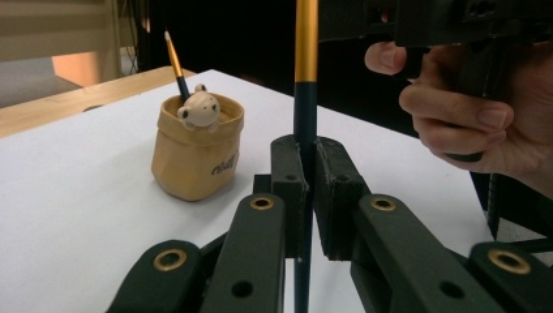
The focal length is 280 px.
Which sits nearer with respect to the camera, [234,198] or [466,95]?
[466,95]

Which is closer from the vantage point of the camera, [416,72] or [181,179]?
[416,72]

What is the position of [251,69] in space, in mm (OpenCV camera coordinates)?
(-99, -339, 1107)

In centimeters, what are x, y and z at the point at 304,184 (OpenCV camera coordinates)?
(0.8, 0.8, 8.0)

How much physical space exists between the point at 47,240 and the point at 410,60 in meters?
0.278

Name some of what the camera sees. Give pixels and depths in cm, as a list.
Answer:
- makeup brush (304, 78): 10.0 cm

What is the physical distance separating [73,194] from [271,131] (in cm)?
24.8

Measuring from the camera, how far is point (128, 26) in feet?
5.405

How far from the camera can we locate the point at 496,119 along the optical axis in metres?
0.158

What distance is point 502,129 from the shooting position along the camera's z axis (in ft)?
0.530

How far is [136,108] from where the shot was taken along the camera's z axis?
15.19 inches

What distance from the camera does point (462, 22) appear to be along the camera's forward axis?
0.407 ft

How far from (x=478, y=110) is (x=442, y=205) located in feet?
0.691

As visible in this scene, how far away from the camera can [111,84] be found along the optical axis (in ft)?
1.571

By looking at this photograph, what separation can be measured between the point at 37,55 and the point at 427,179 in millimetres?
1714

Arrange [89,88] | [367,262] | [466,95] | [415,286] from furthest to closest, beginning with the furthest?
[89,88] > [466,95] > [367,262] > [415,286]

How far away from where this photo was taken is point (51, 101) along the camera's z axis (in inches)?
15.55

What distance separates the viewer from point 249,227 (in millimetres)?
65
